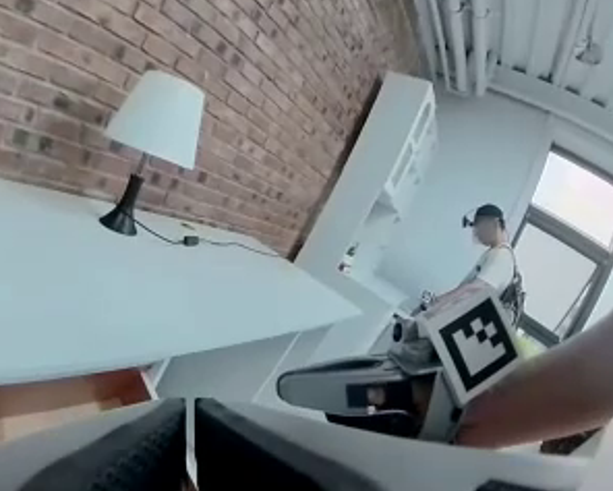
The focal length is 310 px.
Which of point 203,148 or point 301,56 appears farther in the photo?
point 301,56

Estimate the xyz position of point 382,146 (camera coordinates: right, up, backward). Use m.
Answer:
(0.436, 0.542, -1.795)

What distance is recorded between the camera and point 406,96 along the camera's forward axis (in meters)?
1.767

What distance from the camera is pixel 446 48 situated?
92.53 inches

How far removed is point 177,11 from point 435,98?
2728mm

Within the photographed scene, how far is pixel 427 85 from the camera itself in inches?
68.20

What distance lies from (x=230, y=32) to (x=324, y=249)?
1.249m

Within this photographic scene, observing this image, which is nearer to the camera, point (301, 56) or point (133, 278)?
point (133, 278)

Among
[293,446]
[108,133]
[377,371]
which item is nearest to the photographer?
[293,446]

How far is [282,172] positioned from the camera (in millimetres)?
1485

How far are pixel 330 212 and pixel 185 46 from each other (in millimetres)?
1248

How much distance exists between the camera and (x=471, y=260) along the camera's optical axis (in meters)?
2.701

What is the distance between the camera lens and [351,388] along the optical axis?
0.802 feet

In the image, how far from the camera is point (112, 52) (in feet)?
1.971

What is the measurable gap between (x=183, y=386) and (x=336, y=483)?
123.1 cm

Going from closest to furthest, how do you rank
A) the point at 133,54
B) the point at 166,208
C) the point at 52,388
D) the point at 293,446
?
the point at 293,446
the point at 52,388
the point at 133,54
the point at 166,208

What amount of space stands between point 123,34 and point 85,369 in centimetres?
79.0

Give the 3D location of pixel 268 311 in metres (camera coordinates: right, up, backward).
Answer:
(-0.081, -0.149, -0.701)

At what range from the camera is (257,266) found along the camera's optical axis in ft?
3.379

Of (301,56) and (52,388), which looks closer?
(52,388)

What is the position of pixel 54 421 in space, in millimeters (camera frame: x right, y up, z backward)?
(-375, -298, -348)

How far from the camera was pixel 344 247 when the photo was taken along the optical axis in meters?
1.821

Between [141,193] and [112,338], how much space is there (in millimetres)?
693
